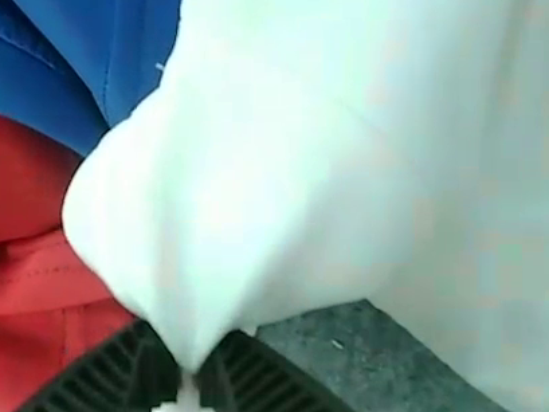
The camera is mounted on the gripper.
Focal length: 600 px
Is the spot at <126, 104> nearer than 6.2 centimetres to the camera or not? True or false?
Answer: false
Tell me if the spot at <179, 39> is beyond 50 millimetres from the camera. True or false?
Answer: true
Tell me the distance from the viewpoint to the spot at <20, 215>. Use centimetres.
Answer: I'd estimate 14.7 centimetres.
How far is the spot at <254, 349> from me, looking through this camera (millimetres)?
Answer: Maybe 117 millimetres.
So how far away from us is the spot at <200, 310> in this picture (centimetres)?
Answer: The camera is 12.7 centimetres from the spot at <200, 310>.
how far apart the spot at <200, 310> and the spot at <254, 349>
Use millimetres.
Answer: I'd say 16 millimetres.
